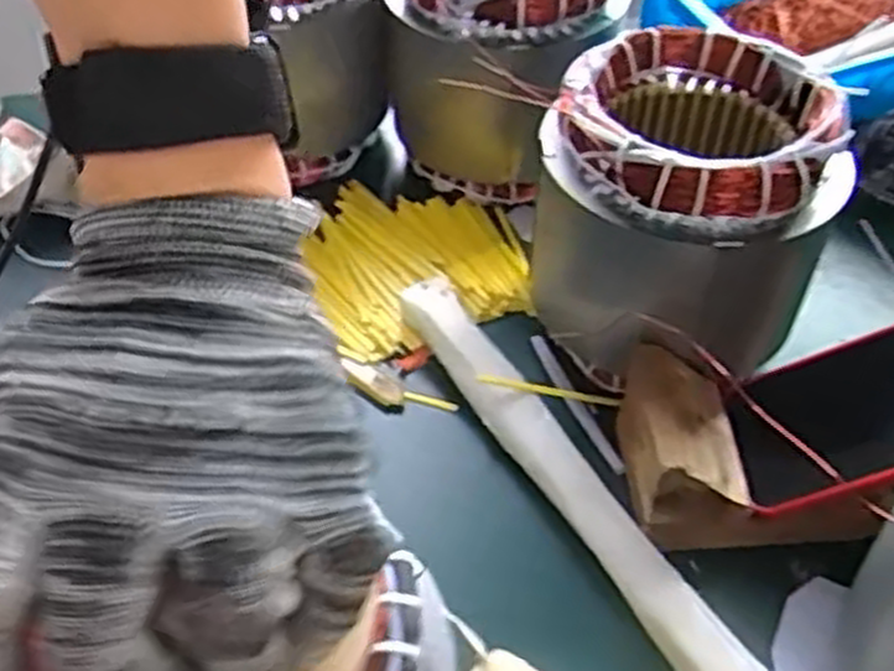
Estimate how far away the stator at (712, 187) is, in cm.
53.1
